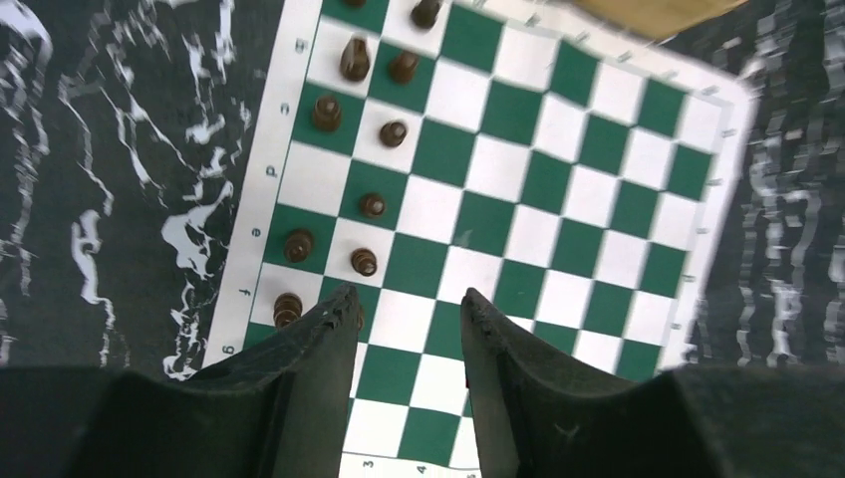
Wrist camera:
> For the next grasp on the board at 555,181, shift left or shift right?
The board at 555,181? right.
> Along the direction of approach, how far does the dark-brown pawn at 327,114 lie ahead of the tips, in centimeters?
13 centimeters more.
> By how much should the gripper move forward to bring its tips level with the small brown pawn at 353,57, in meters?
Still 0.14 meters.
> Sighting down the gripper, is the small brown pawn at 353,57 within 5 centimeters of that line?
yes
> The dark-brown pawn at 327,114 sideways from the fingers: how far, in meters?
About 0.05 meters to the left.
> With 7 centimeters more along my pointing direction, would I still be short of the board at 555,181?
yes
